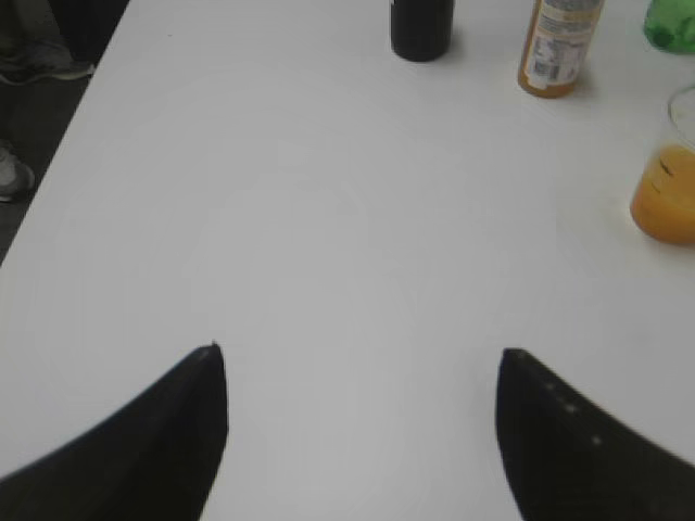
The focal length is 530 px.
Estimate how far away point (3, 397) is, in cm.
34.9
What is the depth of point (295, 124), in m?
0.486
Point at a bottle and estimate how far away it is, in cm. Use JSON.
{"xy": [563, 24], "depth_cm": 43.3}
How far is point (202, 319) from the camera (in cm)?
37.5
